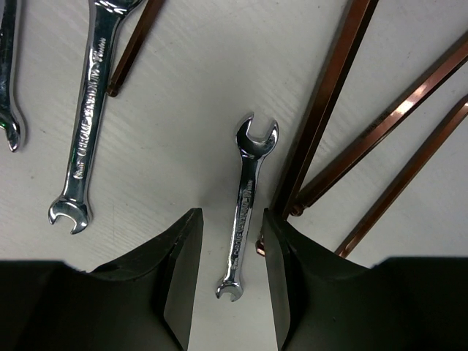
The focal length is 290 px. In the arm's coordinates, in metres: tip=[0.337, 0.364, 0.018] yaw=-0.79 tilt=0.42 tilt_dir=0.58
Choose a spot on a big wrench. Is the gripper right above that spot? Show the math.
Big wrench: at (107, 14)
Where the gripper would land: (230, 206)
Offset right in the picture ≈ -0.046 m
Offset up in the picture ≈ 0.092 m
Picture right, in the arm's axes = (cos(yaw), sin(yaw)) = (cos(-0.79), sin(-0.79)) = (0.704, -0.710)
Picture up, in the arm's axes = (-sin(yaw), cos(yaw)) = (0.710, 0.704)
Move = offset right × picture right + offset up × picture up = -0.046 × (0.704, -0.710) + 0.092 × (0.710, 0.704) = (0.033, 0.097) m
Target = tip + move = (0.337, 0.364) + (0.033, 0.097) = (0.370, 0.461) m
Length of the move = √(0.033² + 0.097²) = 0.102 m
Lined up (within 0.02 m)? 0.102 ≥ 0.02, so no
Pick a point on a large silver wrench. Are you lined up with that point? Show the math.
Large silver wrench: at (12, 122)
Where the gripper would land: (230, 206)
Offset right in the picture ≈ -0.096 m
Offset up in the picture ≈ 0.051 m
Picture right, in the arm's axes = (cos(yaw), sin(yaw)) = (cos(-0.79), sin(-0.79)) = (0.704, -0.710)
Picture up, in the arm's axes = (-sin(yaw), cos(yaw)) = (0.710, 0.704)
Move = offset right × picture right + offset up × picture up = -0.096 × (0.704, -0.710) + 0.051 × (0.710, 0.704) = (-0.031, 0.104) m
Target = tip + move = (0.337, 0.364) + (-0.031, 0.104) = (0.306, 0.468) m
Length of the move = √((-0.031)² + 0.104²) = 0.109 m
Lined up (within 0.02 m)? 0.109 ≥ 0.02, so no
